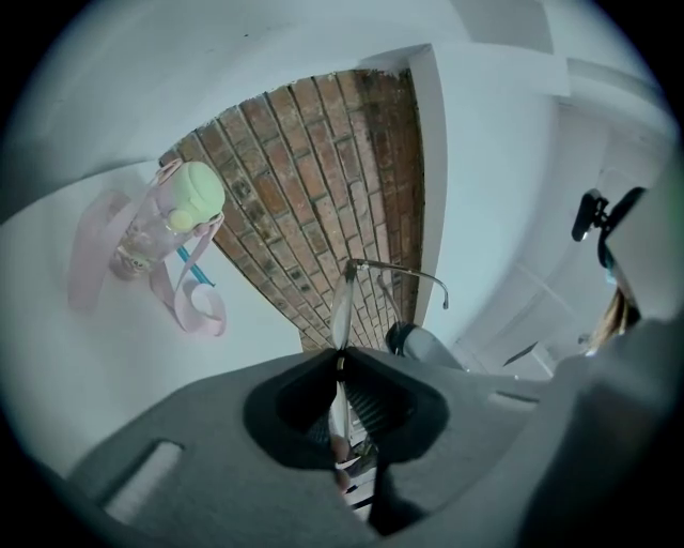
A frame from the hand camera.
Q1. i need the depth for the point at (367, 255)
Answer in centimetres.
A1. Measured from the camera, the point at (367, 255) is 66 centimetres away.

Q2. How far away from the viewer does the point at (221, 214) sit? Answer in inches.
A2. The camera sees the point at (221, 214) at a depth of 7 inches.

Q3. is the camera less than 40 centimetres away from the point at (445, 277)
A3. Nope

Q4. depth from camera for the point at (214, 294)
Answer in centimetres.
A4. Measured from the camera, the point at (214, 294) is 28 centimetres away.

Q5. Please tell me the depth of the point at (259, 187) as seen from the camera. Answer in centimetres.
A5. From the lens, the point at (259, 187) is about 37 centimetres away.

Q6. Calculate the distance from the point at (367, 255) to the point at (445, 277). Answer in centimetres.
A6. The direct distance between the point at (367, 255) and the point at (445, 277) works out to 44 centimetres.

